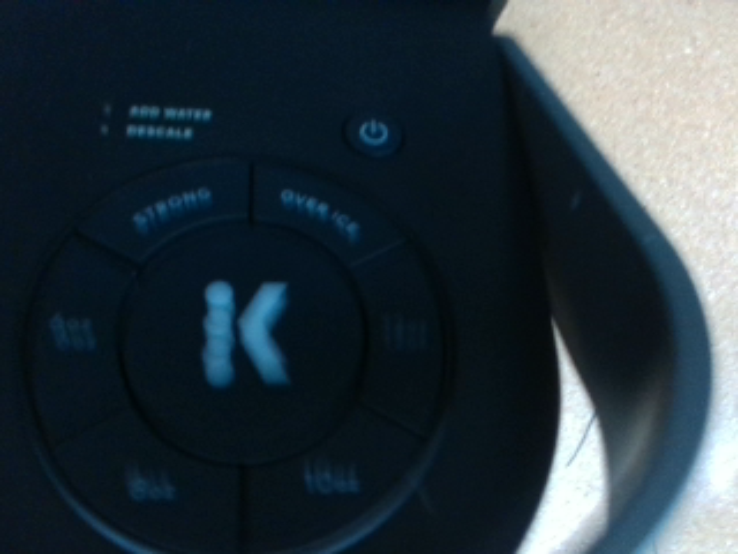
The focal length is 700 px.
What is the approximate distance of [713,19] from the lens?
0.537 meters

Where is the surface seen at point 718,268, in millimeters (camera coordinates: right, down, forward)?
(234, -5, 493)

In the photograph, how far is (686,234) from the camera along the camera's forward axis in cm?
49.4

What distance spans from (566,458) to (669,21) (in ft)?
1.083

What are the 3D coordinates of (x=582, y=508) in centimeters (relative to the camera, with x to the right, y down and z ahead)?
(12.5, 14.5, 44.2)

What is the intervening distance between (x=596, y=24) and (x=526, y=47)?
0.192 feet

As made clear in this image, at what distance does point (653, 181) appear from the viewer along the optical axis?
0.499 m

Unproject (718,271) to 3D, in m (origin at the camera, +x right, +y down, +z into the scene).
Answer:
(0.234, -0.003, 0.492)

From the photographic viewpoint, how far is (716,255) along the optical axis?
49.5cm

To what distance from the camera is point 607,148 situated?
0.499 metres

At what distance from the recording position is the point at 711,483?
459mm

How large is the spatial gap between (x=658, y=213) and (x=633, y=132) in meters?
0.061

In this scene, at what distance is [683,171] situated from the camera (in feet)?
1.656

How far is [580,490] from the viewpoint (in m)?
0.444

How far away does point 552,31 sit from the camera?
513 mm
